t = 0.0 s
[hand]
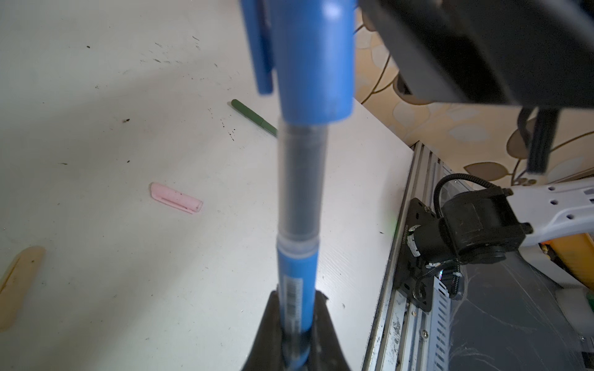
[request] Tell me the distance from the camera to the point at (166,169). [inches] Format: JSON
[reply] {"value_in": 10.4}
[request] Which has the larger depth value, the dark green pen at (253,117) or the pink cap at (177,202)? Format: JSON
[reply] {"value": "dark green pen"}
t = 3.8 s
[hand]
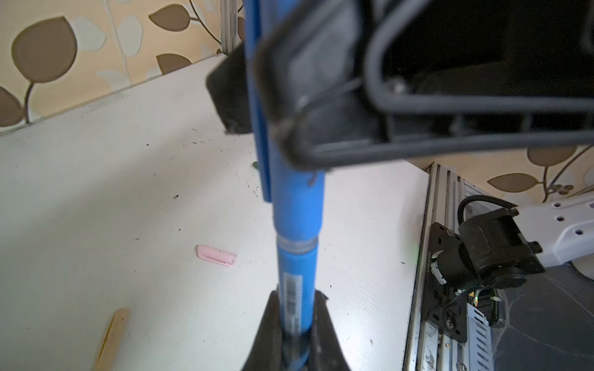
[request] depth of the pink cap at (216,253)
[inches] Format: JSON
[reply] {"value_in": 12.0}
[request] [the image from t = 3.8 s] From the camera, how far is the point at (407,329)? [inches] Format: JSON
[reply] {"value_in": 12.6}
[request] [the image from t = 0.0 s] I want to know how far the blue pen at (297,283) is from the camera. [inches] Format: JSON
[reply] {"value_in": 2.3}
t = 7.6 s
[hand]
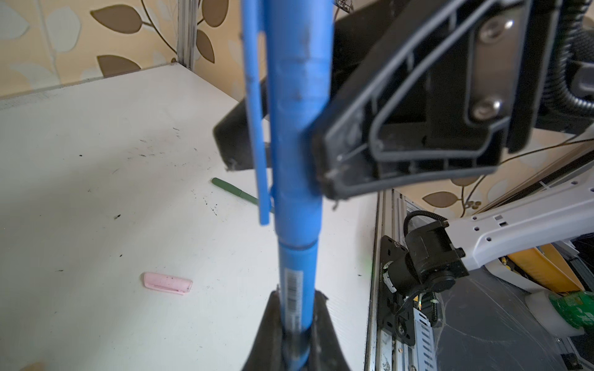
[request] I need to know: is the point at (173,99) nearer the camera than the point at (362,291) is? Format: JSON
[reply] {"value": false}
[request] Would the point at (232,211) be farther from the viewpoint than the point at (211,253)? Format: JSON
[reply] {"value": true}
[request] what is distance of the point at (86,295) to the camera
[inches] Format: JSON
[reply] {"value_in": 9.4}
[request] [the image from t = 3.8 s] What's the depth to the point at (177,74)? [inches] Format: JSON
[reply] {"value_in": 21.3}
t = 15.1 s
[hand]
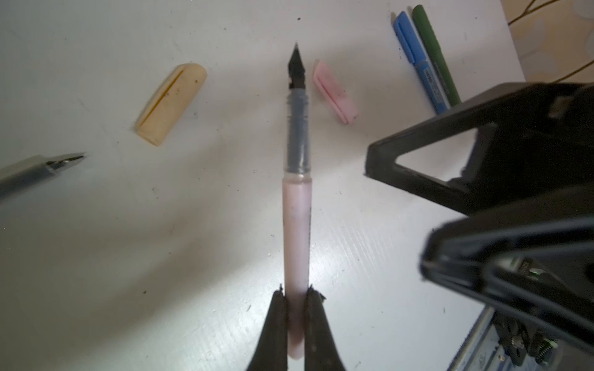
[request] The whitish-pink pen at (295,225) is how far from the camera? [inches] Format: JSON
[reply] {"value_in": 3.1}
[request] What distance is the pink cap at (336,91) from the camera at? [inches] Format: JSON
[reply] {"value_in": 7.5}
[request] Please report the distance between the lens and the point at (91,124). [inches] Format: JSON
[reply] {"value_in": 4.7}
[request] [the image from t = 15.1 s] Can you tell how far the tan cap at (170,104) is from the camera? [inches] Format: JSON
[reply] {"value_in": 5.1}
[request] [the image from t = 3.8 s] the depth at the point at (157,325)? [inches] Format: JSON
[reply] {"value_in": 9.9}
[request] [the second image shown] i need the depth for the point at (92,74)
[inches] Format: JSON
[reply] {"value_in": 16.8}
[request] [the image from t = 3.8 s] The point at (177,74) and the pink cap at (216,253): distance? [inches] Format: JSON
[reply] {"value_in": 18.7}
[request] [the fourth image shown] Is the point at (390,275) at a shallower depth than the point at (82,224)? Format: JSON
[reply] {"value": false}
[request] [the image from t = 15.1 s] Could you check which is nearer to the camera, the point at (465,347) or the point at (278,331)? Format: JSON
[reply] {"value": "point at (278,331)"}
